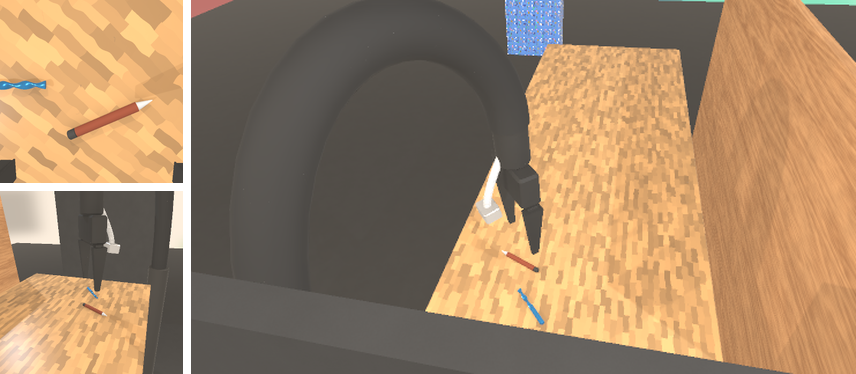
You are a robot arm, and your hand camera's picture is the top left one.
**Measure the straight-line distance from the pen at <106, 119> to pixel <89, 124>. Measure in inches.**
The distance is about 0.7 in.

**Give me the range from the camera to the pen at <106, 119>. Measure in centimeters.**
Depth: 16.4 cm.

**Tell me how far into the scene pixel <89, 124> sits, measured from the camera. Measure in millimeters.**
Depth: 166 mm.

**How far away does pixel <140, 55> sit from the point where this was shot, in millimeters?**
Roughly 162 mm.

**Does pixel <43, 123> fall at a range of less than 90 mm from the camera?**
nope

